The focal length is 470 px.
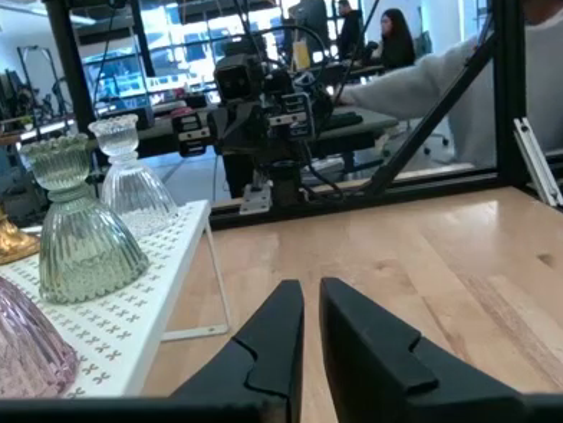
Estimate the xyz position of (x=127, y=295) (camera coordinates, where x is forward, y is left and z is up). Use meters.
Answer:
(0.264, 0.089, -0.048)

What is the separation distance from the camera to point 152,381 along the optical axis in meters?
0.410

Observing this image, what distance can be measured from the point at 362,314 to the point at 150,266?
0.783ft

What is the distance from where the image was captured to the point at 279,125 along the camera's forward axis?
633 mm

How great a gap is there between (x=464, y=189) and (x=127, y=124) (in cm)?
57.6

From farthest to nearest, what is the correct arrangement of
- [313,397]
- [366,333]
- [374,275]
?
1. [374,275]
2. [313,397]
3. [366,333]

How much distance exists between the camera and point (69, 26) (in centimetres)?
105.7

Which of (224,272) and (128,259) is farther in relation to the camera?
(224,272)

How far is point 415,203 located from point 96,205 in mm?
566

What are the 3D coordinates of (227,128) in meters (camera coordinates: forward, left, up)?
(0.570, 0.067, 0.101)

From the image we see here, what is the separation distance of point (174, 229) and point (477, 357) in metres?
0.264

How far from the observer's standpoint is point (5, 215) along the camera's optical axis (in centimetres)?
38.9

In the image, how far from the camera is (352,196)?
760 millimetres

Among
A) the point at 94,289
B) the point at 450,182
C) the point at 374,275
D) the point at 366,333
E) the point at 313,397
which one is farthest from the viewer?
the point at 450,182

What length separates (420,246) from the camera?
1.939 feet

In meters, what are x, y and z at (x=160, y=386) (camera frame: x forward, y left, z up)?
(0.404, 0.107, -0.154)

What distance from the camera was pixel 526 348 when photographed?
379mm

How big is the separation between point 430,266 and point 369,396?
0.491 metres

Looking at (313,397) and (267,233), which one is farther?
(267,233)

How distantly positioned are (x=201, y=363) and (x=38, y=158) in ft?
0.820

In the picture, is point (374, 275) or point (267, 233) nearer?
point (374, 275)

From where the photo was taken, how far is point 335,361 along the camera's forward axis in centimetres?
9.1

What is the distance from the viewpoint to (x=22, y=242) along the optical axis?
1.212 feet
